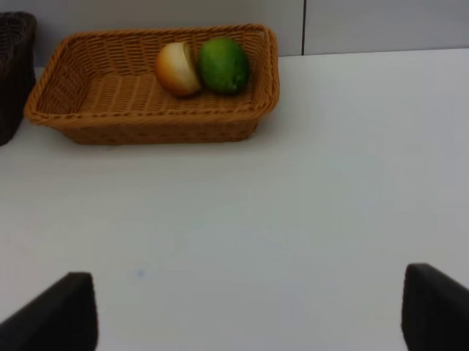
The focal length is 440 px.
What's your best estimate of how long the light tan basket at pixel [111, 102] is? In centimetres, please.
approx. 27.9 cm

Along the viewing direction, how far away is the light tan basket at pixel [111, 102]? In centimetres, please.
approx. 56.9 cm

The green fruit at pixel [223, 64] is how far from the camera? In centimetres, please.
approx. 52.2 cm

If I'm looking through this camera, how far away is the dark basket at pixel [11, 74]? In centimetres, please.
approx. 50.4 cm

